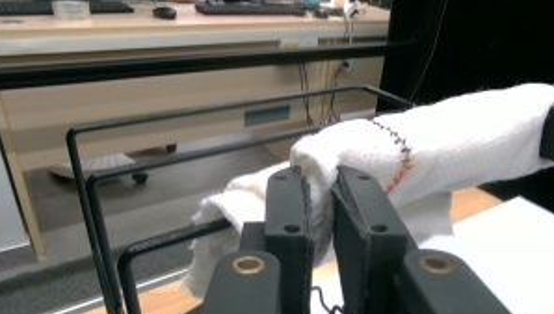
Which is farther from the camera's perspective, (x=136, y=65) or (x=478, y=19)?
(x=478, y=19)

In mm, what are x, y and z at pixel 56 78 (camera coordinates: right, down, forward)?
(-473, -167, 872)

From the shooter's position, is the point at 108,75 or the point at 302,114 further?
the point at 302,114

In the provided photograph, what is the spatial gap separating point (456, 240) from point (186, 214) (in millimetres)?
1235

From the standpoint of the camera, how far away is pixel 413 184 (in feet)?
0.40

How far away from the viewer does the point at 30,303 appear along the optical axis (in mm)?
1195

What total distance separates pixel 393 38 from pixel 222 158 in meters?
1.04

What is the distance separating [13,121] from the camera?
116.6cm

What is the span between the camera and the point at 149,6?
153.0 cm

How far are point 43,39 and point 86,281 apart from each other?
0.75 m

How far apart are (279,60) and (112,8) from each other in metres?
0.63

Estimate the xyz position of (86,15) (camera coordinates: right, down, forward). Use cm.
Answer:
(-57.7, -42.6, 123.9)

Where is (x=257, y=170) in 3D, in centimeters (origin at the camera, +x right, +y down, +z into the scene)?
(-9.7, 6.7, 200.1)

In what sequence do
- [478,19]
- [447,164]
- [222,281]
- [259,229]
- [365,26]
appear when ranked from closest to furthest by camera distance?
1. [222,281]
2. [259,229]
3. [447,164]
4. [478,19]
5. [365,26]

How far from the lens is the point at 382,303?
3.00 inches

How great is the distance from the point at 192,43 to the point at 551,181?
1.21 metres

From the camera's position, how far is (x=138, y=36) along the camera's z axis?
120.9cm

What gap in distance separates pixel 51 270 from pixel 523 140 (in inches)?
58.61

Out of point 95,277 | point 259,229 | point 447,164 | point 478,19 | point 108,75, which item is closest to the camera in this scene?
point 259,229

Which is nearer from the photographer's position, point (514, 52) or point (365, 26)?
point (514, 52)

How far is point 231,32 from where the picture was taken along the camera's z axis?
1.37m

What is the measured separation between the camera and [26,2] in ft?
4.16

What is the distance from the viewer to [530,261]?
0.54m
